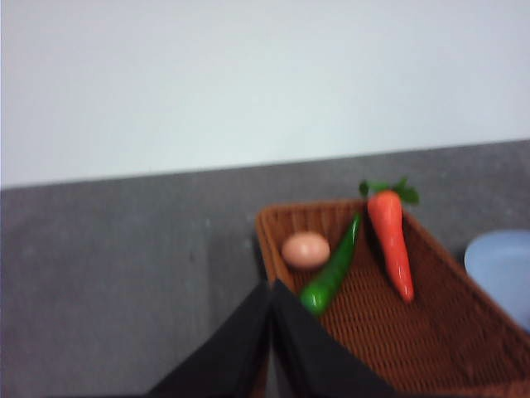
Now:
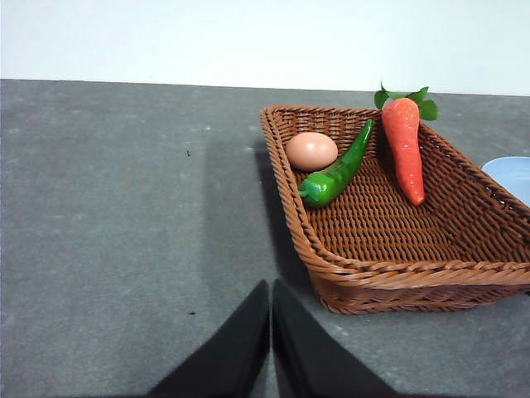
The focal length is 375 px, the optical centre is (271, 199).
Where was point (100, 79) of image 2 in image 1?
[104, 176]
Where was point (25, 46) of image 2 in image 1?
[31, 157]
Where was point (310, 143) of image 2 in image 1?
[304, 243]
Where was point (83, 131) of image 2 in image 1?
[92, 243]
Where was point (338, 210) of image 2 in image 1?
[335, 314]
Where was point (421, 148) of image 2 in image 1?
[406, 240]
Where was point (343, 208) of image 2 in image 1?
[339, 312]
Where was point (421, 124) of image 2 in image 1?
[404, 215]
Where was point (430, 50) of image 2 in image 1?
[409, 115]
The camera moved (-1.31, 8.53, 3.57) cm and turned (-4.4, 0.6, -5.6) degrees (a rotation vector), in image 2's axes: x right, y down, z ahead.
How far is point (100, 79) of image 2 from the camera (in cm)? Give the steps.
Same point in image 1: (104, 176)
Lens distortion: small
Corrected for the turn = (104, 176) rotated by (4.4, -0.6, 5.6) degrees = (102, 130)
Parallax in y = 130 − 79 = 51 px
Pixels from centre = 130 − 199 = -69 px
Depth = (focal length × move down − pixels from centre × move ahead) / parallax = (375 × 8.53 − (-69) × 3.57) / 51 = (3198.75 − (-246.33)) / 51 = 3445.08 / 51 = 67.6 cm
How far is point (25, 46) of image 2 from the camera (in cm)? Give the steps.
Same point in image 1: (31, 157)
Lens distortion: small
Corrected for the turn = (31, 157) rotated by (4.4, -0.6, 5.6) degrees = (29, 103)
Parallax in y = 103 − 46 = 57 px
Pixels from centre = 103 − 199 = -96 px
Depth = (focal length × move down − pixels from centre × move ahead) / parallax = (375 × 8.53 − (-96) × 3.57) / 57 = (3198.75 − (-342.72)) / 57 = 3541.47 / 57 = 62.1 cm
